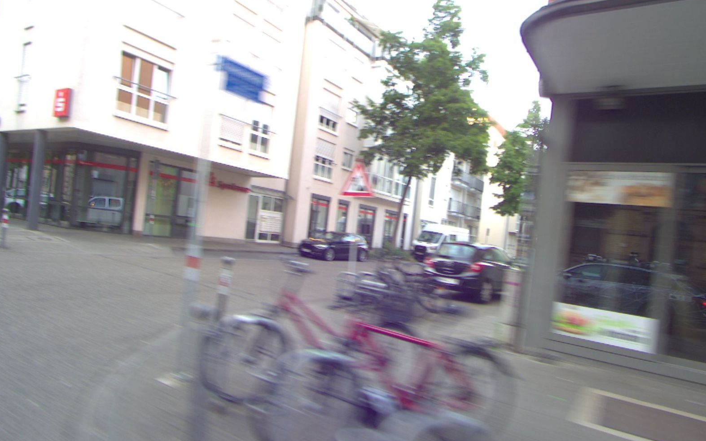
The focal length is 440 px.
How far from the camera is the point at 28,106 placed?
15.3 m

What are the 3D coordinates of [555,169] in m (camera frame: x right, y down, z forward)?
(2.72, -0.65, 5.92)

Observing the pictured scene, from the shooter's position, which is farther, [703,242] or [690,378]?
[703,242]

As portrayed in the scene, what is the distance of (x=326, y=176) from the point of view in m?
26.6

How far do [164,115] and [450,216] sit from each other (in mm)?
28614

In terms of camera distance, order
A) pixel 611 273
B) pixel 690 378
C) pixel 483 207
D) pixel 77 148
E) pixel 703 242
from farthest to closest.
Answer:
1. pixel 483 207
2. pixel 77 148
3. pixel 703 242
4. pixel 611 273
5. pixel 690 378

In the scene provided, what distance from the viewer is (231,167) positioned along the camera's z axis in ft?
59.6

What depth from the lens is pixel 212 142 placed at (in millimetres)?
17406

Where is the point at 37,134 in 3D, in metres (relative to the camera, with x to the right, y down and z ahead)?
(-10.28, -2.68, 14.85)

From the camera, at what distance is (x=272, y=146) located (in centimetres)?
2002

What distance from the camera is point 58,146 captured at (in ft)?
58.1

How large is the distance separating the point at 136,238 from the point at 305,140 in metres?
10.5

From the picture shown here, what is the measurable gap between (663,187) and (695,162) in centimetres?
40

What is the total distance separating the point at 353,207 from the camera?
95.0 ft

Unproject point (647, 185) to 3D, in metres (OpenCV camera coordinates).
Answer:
(3.60, -0.41, 5.34)

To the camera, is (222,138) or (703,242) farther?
(222,138)

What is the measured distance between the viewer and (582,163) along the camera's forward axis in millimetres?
5728

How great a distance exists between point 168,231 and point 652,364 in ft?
59.5

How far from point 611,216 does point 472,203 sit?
41.3 metres

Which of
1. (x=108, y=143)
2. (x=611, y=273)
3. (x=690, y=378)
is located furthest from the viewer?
(x=108, y=143)

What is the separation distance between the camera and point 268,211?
25.5 meters

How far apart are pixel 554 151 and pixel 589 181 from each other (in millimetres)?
594

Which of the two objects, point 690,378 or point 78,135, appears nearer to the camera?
point 690,378
